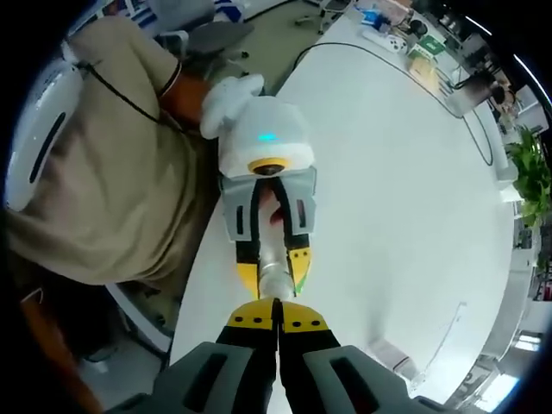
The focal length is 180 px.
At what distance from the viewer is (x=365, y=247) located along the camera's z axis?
0.241 m

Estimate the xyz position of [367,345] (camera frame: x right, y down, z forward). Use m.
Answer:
(0.141, 0.221, 0.222)

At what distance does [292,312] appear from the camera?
0.088 metres

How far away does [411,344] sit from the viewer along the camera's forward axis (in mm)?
228

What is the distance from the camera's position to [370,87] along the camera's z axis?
0.284m

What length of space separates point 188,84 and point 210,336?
1.405 ft

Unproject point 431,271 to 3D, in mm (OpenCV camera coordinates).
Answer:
(280, 110, 250)

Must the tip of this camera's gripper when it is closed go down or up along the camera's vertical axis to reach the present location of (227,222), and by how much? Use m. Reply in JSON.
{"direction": "up", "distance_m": 0.046}

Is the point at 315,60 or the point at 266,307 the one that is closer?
the point at 266,307

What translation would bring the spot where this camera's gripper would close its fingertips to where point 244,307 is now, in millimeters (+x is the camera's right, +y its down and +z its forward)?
(-32, -4, -39)

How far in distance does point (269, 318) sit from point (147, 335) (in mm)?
357

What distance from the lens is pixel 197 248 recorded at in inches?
9.57

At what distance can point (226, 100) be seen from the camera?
104mm

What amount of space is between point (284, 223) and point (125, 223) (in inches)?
7.82

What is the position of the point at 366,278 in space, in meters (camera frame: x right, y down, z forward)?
(0.120, 0.095, 0.236)

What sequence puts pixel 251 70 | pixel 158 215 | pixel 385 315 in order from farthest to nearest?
1. pixel 251 70
2. pixel 385 315
3. pixel 158 215

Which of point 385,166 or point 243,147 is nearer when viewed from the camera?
point 243,147

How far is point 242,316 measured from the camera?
0.082 meters

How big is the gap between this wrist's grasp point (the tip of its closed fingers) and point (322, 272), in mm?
114

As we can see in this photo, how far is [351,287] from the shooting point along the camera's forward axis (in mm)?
232

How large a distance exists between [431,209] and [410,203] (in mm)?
63

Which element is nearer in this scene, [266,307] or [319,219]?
[266,307]

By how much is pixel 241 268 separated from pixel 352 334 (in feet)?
0.669

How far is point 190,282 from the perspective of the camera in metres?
0.210

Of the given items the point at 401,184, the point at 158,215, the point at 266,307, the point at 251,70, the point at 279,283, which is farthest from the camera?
the point at 251,70

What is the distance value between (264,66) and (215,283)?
1.514 m

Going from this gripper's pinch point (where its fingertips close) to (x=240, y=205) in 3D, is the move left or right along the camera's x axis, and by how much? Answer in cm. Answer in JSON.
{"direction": "left", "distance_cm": 5.3}
